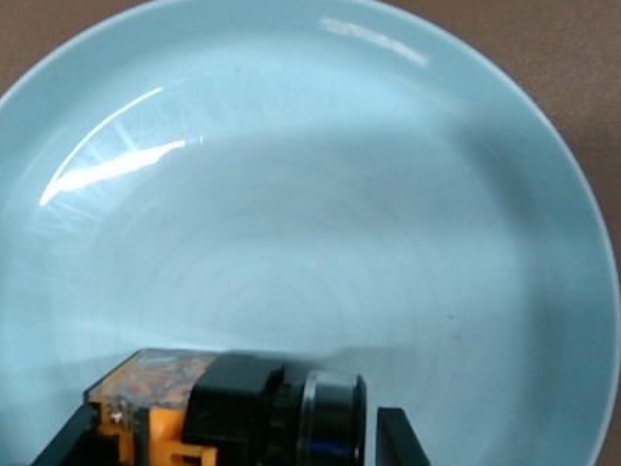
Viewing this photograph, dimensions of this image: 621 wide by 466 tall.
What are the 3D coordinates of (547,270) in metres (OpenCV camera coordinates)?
(0.064, 0.010, 0.151)

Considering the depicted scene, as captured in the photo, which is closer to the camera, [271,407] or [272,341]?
[271,407]

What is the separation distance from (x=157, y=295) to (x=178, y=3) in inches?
3.04

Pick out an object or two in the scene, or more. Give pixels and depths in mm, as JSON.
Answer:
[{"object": "blue plate", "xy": [32, 218], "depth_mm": 144}, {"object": "orange switch", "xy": [222, 437], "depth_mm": 122}]

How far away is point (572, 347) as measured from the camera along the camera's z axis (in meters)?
0.152

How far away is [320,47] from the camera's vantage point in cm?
14.1

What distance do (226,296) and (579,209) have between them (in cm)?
9.6

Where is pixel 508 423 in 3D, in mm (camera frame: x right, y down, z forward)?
(57, 55, 159)

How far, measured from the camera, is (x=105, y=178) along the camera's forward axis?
0.147 m

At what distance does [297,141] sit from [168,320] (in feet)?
0.203

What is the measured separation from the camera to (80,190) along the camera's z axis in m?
0.146

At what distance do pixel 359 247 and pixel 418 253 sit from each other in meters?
0.016

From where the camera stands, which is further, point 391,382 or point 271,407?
point 391,382

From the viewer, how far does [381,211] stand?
152 mm

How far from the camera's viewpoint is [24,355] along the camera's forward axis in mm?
149

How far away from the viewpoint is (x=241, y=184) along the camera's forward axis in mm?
149

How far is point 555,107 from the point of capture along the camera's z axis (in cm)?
15.9
